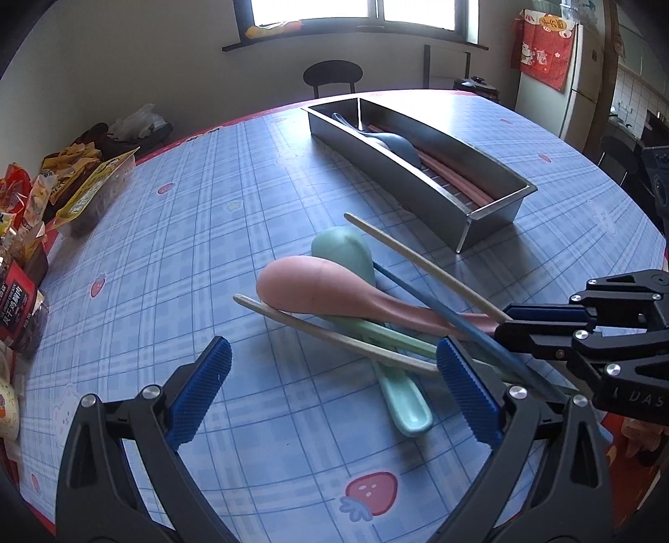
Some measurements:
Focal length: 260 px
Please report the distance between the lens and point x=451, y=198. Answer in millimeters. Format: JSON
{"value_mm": 148}
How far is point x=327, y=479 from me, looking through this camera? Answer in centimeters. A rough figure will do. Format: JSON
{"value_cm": 9}
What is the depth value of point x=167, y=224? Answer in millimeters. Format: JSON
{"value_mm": 225}
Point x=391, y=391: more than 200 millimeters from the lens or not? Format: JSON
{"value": false}
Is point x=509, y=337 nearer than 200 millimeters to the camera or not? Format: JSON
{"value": true}
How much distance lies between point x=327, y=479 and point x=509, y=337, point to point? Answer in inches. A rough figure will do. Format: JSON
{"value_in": 5}
